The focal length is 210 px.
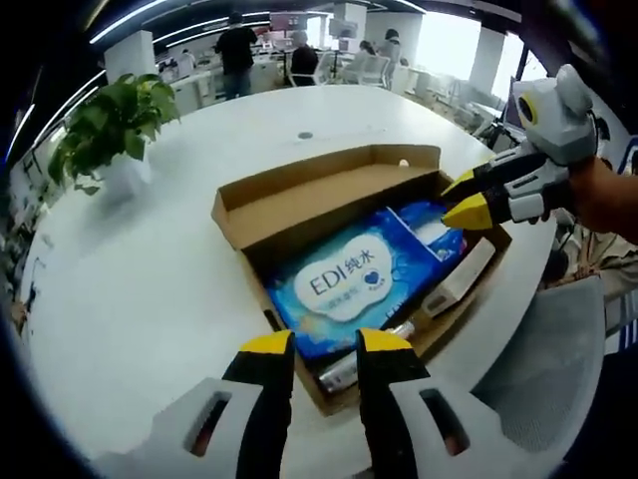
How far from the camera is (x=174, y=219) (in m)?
0.31

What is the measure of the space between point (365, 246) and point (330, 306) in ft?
0.25

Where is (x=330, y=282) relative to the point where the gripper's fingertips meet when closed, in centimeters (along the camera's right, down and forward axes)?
(0.6, -0.4, 9.0)

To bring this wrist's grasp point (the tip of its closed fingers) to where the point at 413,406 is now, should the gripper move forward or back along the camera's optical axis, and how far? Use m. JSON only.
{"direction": "back", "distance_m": 0.078}

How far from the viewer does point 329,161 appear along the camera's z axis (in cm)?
35.3

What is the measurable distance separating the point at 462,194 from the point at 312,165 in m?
0.24

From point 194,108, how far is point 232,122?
2538mm

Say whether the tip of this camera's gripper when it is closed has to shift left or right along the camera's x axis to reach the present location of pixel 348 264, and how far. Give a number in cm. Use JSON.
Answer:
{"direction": "right", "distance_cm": 2.5}

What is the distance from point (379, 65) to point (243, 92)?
1.92 metres

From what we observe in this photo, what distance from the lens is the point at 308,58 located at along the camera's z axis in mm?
1816

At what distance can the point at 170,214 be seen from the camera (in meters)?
0.32

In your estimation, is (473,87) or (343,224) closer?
(343,224)

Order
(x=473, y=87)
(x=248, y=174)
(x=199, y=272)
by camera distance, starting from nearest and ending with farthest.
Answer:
(x=199, y=272) < (x=248, y=174) < (x=473, y=87)

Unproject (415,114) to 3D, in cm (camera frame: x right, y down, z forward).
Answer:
(36.3, -50.6, 70.3)

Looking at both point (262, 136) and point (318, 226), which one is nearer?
point (318, 226)

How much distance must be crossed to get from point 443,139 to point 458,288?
597 millimetres

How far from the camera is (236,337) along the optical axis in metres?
0.21

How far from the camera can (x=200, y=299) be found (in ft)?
0.76

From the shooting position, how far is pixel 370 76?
2305mm

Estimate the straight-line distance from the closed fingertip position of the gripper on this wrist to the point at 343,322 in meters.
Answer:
0.08

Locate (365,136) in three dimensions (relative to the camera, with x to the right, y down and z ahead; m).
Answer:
(0.102, -0.270, 0.510)

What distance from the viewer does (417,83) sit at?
3414mm

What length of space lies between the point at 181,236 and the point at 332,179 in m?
0.27

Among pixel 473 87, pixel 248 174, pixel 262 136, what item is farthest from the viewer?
pixel 473 87

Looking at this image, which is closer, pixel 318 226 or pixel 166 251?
pixel 318 226

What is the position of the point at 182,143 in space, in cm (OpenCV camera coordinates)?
(-44.8, -29.3, 49.3)

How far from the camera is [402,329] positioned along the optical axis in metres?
0.20
